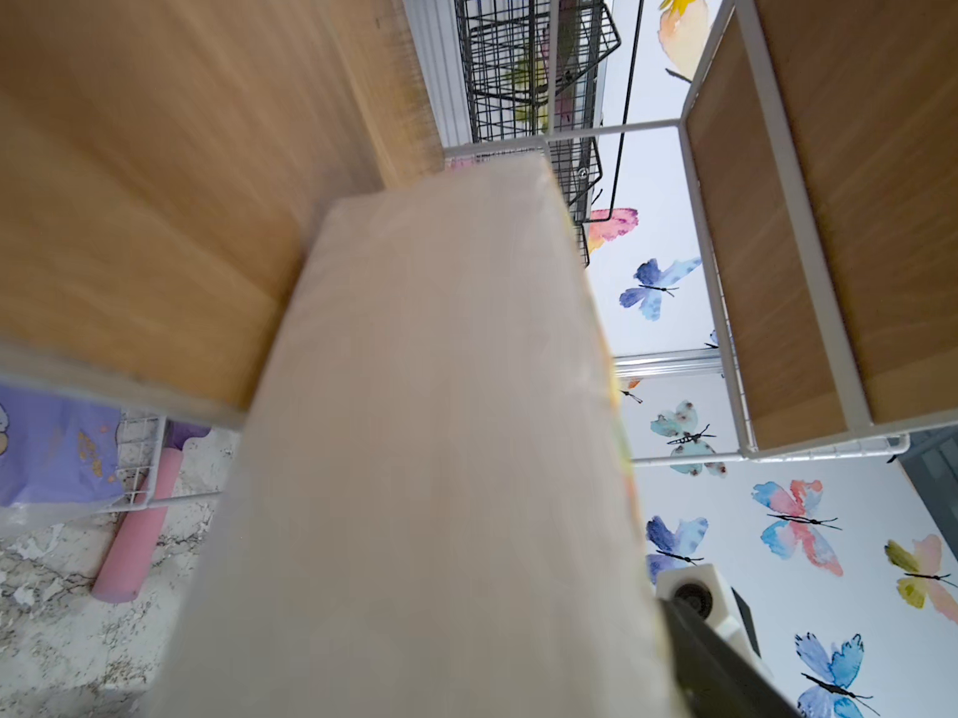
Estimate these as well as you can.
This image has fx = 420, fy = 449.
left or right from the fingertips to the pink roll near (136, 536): Left.
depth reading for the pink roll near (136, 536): 29.4 cm.
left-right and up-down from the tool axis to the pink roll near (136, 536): Left 23.7 cm / down 13.6 cm.
